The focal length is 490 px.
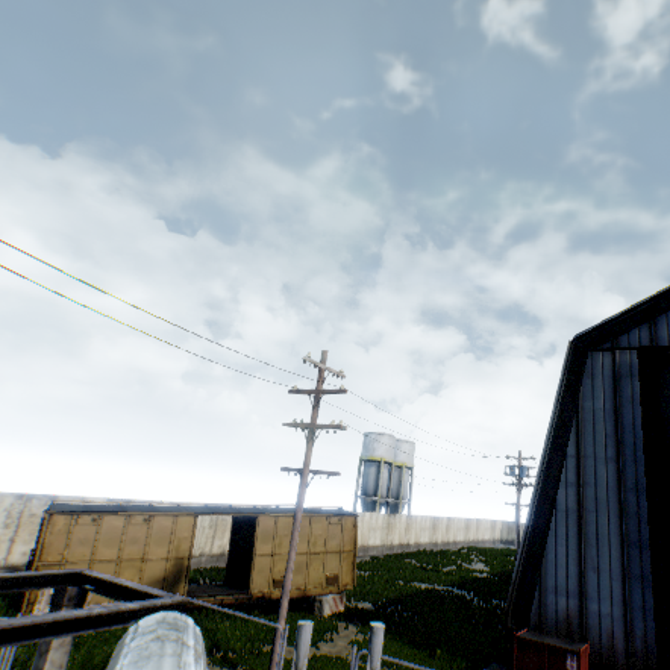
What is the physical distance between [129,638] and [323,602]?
66.6ft

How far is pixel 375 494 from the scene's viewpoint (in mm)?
58757

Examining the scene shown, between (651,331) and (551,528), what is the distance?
25.5 feet

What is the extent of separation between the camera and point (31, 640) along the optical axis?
520 centimetres

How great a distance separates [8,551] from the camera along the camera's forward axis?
22739 mm

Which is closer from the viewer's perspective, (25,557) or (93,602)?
(93,602)

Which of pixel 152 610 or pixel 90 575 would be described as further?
pixel 90 575

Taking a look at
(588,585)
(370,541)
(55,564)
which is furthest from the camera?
(370,541)

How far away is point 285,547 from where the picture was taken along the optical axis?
73.3ft

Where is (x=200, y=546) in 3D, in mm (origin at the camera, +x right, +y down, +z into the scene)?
(-7631, 12585, 30395)

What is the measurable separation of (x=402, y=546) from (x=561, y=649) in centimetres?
3849

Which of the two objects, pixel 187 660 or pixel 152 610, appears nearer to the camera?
pixel 187 660

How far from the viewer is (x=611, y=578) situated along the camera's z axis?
14.5 metres

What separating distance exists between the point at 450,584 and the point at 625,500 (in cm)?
2150

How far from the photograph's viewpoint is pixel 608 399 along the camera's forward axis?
16.1m

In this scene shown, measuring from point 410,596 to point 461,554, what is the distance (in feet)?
97.5

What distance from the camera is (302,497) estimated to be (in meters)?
15.2

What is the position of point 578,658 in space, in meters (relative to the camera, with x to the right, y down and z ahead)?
(6.94, 9.16, 13.08)

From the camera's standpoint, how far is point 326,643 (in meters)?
18.5

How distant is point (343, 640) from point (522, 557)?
25.9ft

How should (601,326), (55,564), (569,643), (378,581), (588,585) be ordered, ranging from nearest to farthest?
(569,643), (588,585), (601,326), (55,564), (378,581)

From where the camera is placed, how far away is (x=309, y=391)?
1623cm

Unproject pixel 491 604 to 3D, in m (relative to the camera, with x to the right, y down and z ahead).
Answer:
(9.16, 15.42, 27.08)
